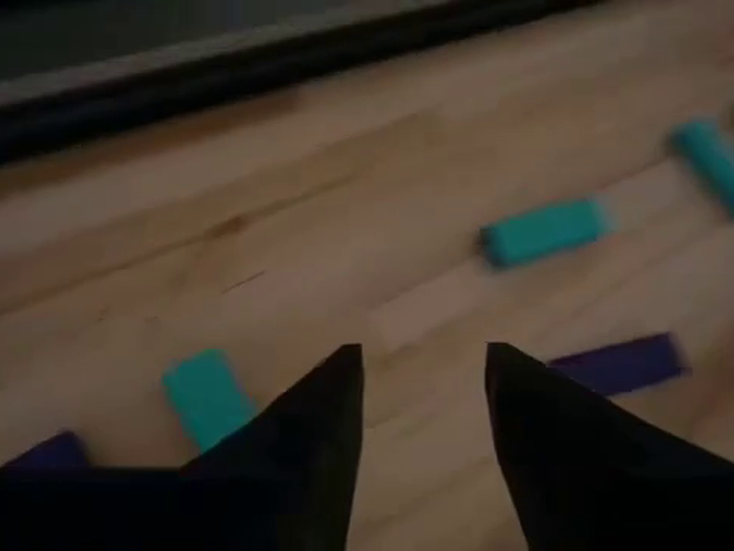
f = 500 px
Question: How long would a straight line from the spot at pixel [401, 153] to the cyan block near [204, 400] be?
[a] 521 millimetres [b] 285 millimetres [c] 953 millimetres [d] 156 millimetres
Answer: d

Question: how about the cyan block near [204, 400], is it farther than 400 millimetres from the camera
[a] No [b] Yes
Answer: a

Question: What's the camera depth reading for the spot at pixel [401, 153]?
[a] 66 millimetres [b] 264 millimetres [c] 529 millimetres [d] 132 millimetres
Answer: b

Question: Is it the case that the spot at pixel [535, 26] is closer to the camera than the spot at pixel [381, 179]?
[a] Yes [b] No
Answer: b

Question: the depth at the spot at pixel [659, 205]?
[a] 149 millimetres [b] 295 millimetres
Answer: b

